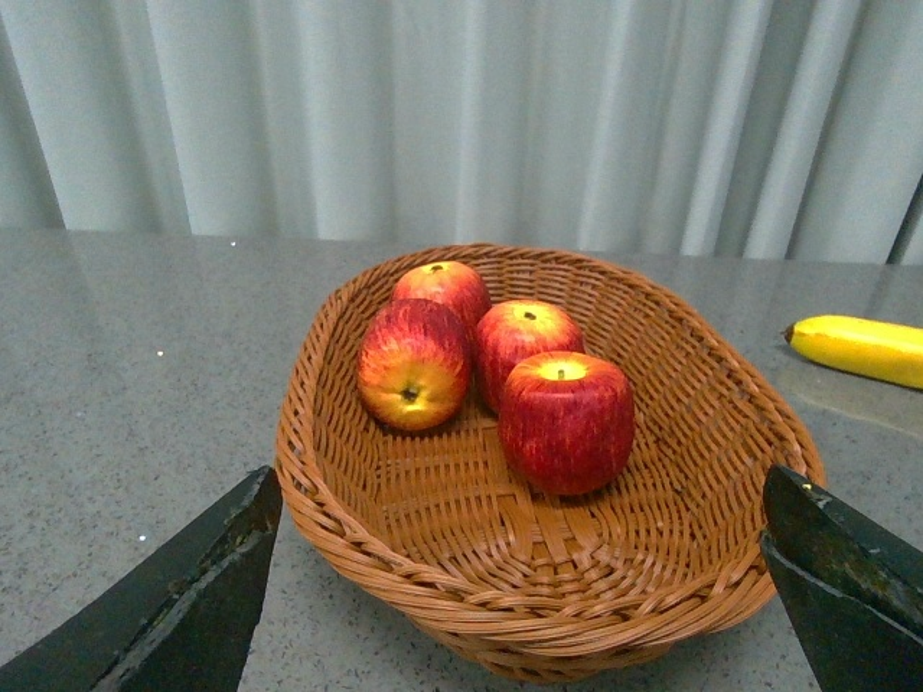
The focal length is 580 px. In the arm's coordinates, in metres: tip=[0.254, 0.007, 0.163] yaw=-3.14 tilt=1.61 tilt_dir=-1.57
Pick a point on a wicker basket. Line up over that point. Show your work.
Wicker basket: at (574, 611)
Where the gripper would land: below the picture
Error right in the picture: about 0.028 m
Error up in the picture: about 0.036 m
Picture right, in the arm's axes = (cos(yaw), sin(yaw)) = (cos(-3.14), sin(-3.14)) = (-1.000, -0.002)
Picture up, in the arm's axes = (-sin(yaw), cos(yaw)) = (0.002, -1.000)
Move = error right * picture right + error up * picture up = 0.028 * (-1.000, -0.002) + 0.036 * (0.002, -1.000) = (-0.028, -0.036) m
Target = tip + move = (0.254, 0.007) + (-0.028, -0.036) = (0.226, -0.029) m
Distance to move = sqrt((-0.028)^2 + (-0.036)^2) = 0.046 m
Lined up already (within 0.02 m)? 0.046 >= 0.02, so no
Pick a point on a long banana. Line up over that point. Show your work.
Long banana: at (876, 349)
Where the gripper would land: below the picture
Error right in the picture: about 0.303 m
Error up in the picture: about 0.294 m
Picture right, in the arm's axes = (cos(yaw), sin(yaw)) = (cos(-3.14), sin(-3.14)) = (-1.000, -0.002)
Picture up, in the arm's axes = (-sin(yaw), cos(yaw)) = (0.002, -1.000)
Move = error right * picture right + error up * picture up = 0.303 * (-1.000, -0.002) + 0.294 * (0.002, -1.000) = (-0.302, -0.295) m
Target = tip + move = (0.254, 0.007) + (-0.302, -0.295) = (-0.048, -0.288) m
Distance to move = sqrt((-0.302)^2 + (-0.295)^2) = 0.422 m
Lined up already (within 0.02 m)? 0.422 >= 0.02, so no
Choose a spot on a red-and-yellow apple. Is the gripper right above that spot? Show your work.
Red-and-yellow apple: at (566, 428)
Where the gripper would land: below the picture
Error right in the picture: about 0.042 m
Error up in the picture: about 0.135 m
Picture right, in the arm's axes = (cos(yaw), sin(yaw)) = (cos(-3.14), sin(-3.14)) = (-1.000, -0.002)
Picture up, in the arm's axes = (-sin(yaw), cos(yaw)) = (0.002, -1.000)
Move = error right * picture right + error up * picture up = 0.042 * (-1.000, -0.002) + 0.135 * (0.002, -1.000) = (-0.042, -0.135) m
Target = tip + move = (0.254, 0.007) + (-0.042, -0.135) = (0.212, -0.128) m
Distance to move = sqrt((-0.042)^2 + (-0.135)^2) = 0.141 m
Lined up (within 0.02 m)? 0.141 >= 0.02, so no
